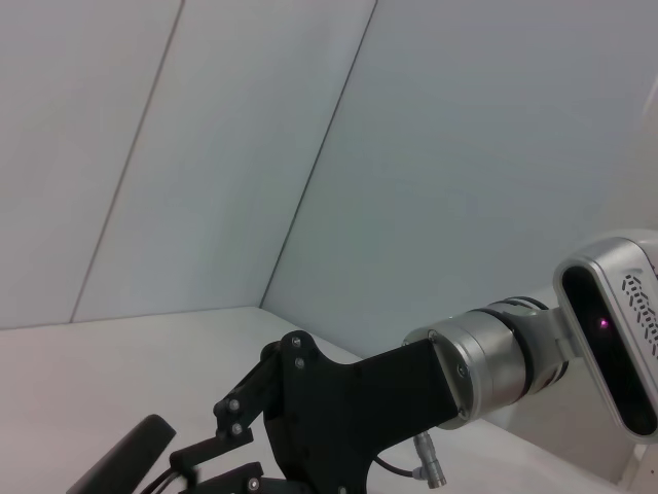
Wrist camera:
Looking at this photo, what's the depth of pixel (19,276) in centimetres? Return JSON.
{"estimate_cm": 51.9}
Work out how far pixel (440,358) is from the camera's viewpoint. In centimetres, please. Return JSON.
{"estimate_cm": 31.9}
How far into the scene is pixel (252,221), counting from the camera in centimetres? Return JSON.
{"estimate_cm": 83.3}
does pixel (255,84) exceed 40 cm in distance from the camera
Return JSON.
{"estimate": true}
Range to pixel (453,130) in centimetres? Return JSON.
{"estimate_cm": 86.2}
Estimate how far from the lens pixel (486,300) is. In centimetres, please. Return JSON.
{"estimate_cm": 84.8}
Guess how far pixel (445,203) is from the lens. In centimetres, please. Return JSON.
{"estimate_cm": 86.6}
